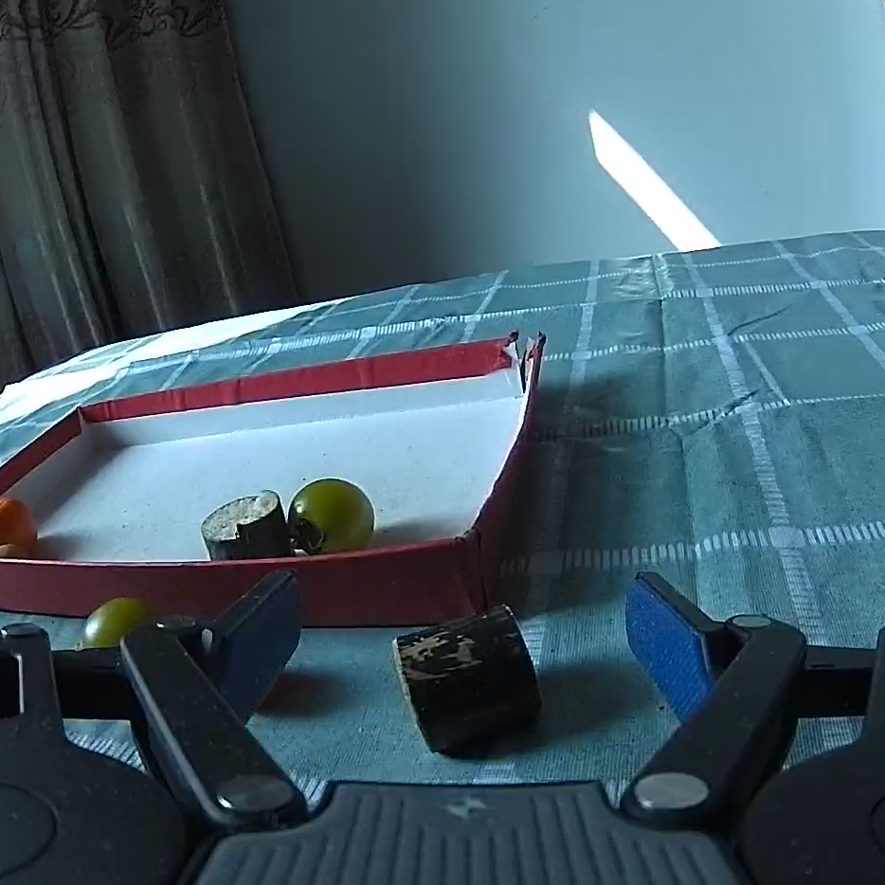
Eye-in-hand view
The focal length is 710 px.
- estimated width of the dark cylindrical chunk at x=469, y=671: 33 millimetres
- camera depth of the dark cylindrical chunk at x=469, y=671: 173 millimetres
- farther from viewpoint the red box vs the green fruit at x=332, y=517: The red box
- 3D distance between the dark cylindrical chunk at x=469, y=671 and the green fruit at x=332, y=517: 107 millimetres
